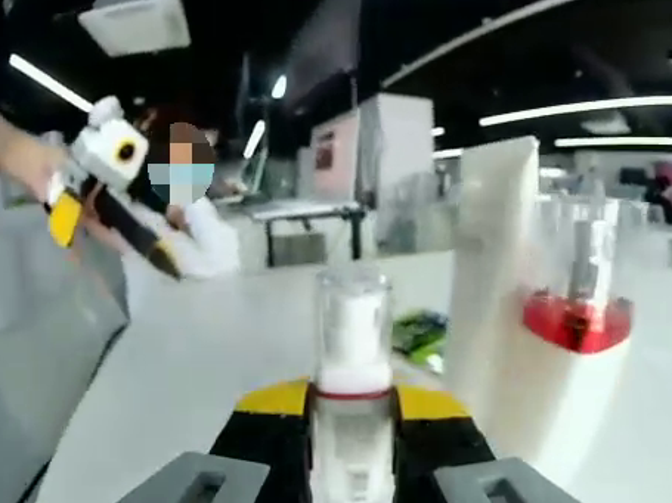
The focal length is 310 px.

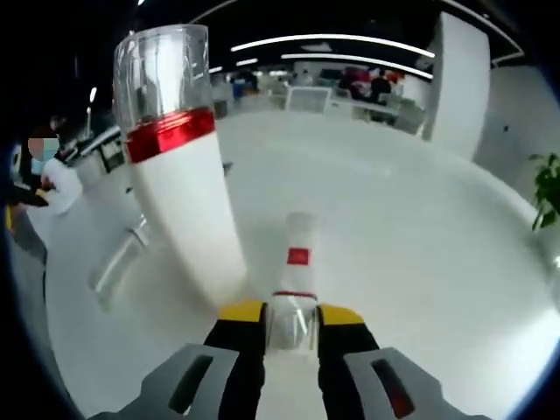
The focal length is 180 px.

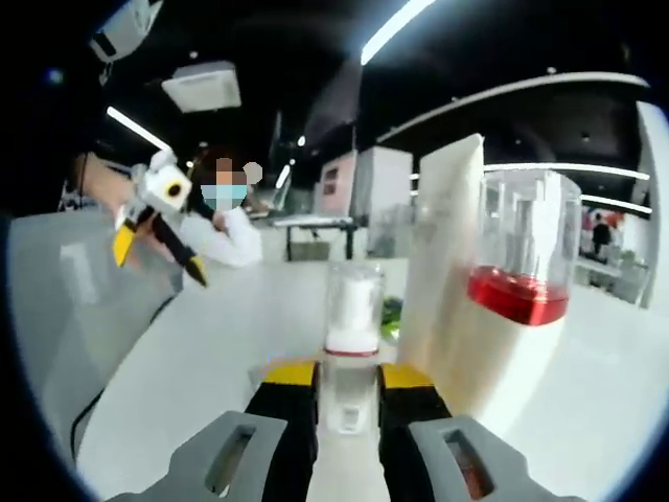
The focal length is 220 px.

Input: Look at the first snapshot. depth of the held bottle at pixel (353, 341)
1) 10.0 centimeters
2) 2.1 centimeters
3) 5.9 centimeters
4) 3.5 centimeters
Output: 1
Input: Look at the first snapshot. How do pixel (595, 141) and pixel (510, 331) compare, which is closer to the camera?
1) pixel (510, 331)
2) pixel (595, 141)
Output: 1
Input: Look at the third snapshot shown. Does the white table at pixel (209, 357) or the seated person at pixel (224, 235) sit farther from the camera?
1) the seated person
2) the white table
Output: 1
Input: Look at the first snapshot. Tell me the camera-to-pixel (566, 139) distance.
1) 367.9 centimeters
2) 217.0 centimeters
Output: 1
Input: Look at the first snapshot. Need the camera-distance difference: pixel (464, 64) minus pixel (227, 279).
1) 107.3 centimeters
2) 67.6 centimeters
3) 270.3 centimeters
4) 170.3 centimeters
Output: 3
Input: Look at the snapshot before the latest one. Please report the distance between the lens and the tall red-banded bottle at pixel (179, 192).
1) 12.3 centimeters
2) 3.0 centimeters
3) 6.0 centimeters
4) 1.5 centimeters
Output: 3
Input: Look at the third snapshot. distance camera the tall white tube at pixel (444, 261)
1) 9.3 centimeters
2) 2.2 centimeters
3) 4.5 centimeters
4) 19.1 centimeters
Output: 1
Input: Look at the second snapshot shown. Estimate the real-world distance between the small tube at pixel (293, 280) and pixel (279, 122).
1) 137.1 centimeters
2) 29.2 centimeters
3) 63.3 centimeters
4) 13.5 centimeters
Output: 3
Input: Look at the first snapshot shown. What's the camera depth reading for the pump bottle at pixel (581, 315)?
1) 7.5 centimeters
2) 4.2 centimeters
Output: 1
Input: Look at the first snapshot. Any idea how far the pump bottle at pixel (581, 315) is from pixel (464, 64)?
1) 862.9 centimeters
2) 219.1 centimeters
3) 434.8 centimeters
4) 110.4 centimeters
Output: 3
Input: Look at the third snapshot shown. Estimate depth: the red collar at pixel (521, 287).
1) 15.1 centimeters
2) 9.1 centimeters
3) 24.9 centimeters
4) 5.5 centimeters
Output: 4
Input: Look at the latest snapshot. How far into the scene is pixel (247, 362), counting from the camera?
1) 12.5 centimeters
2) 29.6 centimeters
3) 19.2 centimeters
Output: 3
